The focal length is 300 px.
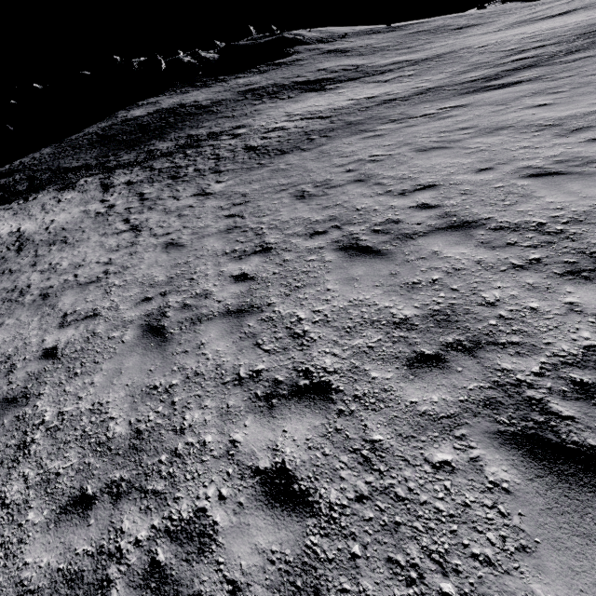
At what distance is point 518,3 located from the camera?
7119 cm

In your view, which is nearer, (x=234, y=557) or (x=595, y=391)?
(x=234, y=557)

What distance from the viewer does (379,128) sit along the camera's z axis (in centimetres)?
1347

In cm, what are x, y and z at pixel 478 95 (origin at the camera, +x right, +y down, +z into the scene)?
(803, -902, 1327)

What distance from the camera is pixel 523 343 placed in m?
3.20

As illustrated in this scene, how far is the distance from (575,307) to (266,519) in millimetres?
3927

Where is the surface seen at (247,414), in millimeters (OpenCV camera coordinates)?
(-597, 1374, 3504)

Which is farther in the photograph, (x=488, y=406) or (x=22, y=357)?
(x=22, y=357)

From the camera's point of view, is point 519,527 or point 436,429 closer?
point 519,527

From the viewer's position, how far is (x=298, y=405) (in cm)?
340

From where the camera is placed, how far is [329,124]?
16656 mm

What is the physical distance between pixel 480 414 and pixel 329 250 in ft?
13.0

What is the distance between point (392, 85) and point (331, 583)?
91.1ft

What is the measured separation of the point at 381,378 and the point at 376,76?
32.2 meters

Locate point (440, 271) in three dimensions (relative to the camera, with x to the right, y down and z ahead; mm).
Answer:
(2162, -401, 4508)

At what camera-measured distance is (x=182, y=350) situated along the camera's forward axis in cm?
481

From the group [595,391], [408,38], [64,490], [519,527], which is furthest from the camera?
[408,38]

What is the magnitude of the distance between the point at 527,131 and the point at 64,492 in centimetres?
1201

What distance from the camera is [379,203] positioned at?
278 inches

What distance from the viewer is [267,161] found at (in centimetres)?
1413

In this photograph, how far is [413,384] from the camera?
3199mm

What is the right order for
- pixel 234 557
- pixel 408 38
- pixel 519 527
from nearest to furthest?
pixel 519 527 < pixel 234 557 < pixel 408 38

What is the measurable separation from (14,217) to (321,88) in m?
27.6
